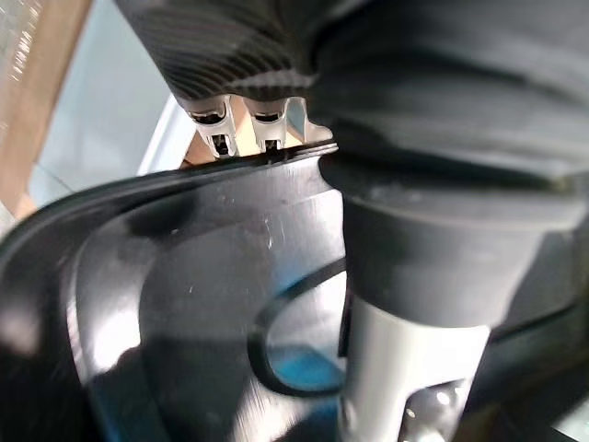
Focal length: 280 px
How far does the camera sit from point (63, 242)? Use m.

0.106 m, roughly.

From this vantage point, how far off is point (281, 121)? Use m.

Roughly 0.117 m from the viewpoint.

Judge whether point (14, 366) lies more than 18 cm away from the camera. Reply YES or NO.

NO

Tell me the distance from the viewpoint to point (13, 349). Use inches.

Looks like 3.3 in.

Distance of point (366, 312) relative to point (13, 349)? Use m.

Straight line: 0.105 m.

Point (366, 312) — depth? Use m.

Looks like 0.061 m.

